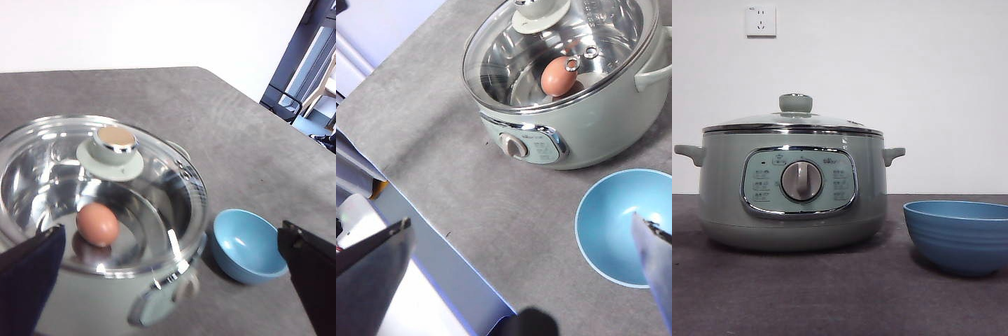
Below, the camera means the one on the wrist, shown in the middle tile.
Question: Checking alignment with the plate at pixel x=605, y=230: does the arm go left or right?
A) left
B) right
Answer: B

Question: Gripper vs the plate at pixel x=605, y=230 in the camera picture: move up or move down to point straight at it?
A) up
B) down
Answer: B

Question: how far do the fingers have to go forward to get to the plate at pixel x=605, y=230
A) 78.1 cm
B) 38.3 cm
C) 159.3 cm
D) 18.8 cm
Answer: D

